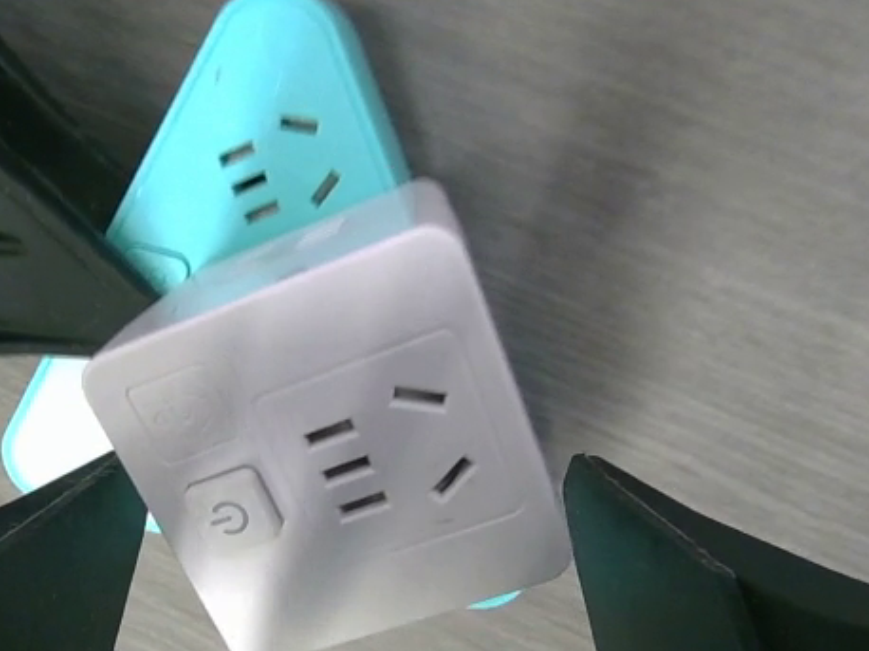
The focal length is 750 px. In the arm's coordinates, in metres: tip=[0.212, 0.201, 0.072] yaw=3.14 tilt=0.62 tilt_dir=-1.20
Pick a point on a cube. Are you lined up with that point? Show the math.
Cube: pixel (325, 477)
Spot straight below the gripper: (353, 470)
Error right in the image ~ 0.004 m
Error up in the image ~ 0.011 m
Image right, in the arm's axes = (cos(yaw), sin(yaw)) = (cos(3.14), sin(3.14)) = (-1.000, 0.002)
Image up, in the arm's axes = (-sin(yaw), cos(yaw)) = (-0.002, -1.000)
Move = error right * image right + error up * image up = 0.004 * (-1.000, 0.002) + 0.011 * (-0.002, -1.000) = (-0.004, -0.011) m
New position = tip + move = (0.212, 0.201) + (-0.004, -0.011) = (0.208, 0.190) m
Distance to move = sqrt((-0.004)**2 + (-0.011)**2) = 0.012 m
Lined up (within 0.02 m)? 0.012 < 0.02, so yes
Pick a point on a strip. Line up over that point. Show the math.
Strip: pixel (241, 135)
Spot straight below the gripper: (353, 470)
Error right in the image ~ -0.026 m
Error up in the image ~ 0.064 m
Image right, in the arm's axes = (cos(yaw), sin(yaw)) = (cos(3.14), sin(3.14)) = (-1.000, 0.002)
Image up, in the arm's axes = (-sin(yaw), cos(yaw)) = (-0.002, -1.000)
Move = error right * image right + error up * image up = -0.026 * (-1.000, 0.002) + 0.064 * (-0.002, -1.000) = (0.026, -0.064) m
New position = tip + move = (0.212, 0.201) + (0.026, -0.064) = (0.238, 0.137) m
Distance to move = sqrt(0.026**2 + (-0.064)**2) = 0.069 m
Lined up already (within 0.02 m)? 0.069 >= 0.02, so no
